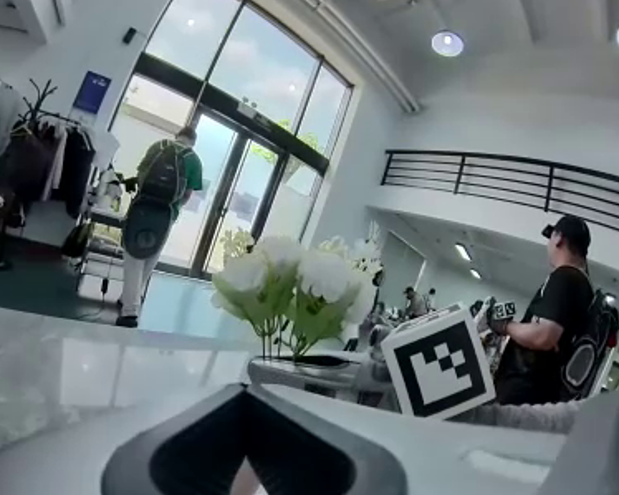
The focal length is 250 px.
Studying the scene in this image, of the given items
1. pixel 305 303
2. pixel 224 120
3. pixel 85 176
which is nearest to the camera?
pixel 305 303

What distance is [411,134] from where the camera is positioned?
188.67 inches

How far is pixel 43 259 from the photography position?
5.297ft

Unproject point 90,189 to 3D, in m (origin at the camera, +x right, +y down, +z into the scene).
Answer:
(-2.136, -0.630, 1.847)

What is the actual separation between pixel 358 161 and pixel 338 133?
0.615m

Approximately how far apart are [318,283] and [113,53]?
11.154ft

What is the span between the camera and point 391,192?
4.744 meters

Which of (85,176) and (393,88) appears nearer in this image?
(85,176)

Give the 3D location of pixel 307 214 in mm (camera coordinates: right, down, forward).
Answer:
(-34, -583, 4448)

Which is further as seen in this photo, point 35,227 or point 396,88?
point 396,88

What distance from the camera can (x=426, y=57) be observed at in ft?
14.574

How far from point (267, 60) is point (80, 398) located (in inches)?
172.96

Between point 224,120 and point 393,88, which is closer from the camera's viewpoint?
point 224,120

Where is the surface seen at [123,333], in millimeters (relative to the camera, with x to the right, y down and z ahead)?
(-418, 201, 448)

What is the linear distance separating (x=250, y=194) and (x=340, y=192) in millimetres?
1620

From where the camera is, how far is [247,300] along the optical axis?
193 mm

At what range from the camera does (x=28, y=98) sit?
1.294 meters

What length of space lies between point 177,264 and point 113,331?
305.5 cm

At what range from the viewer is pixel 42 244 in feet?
5.503

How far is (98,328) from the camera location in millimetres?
411

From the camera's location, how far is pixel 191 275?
3288 mm

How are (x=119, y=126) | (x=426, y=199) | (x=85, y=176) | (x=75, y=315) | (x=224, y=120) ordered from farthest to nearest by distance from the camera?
(x=426, y=199) > (x=224, y=120) > (x=119, y=126) > (x=85, y=176) > (x=75, y=315)

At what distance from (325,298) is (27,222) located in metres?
3.151
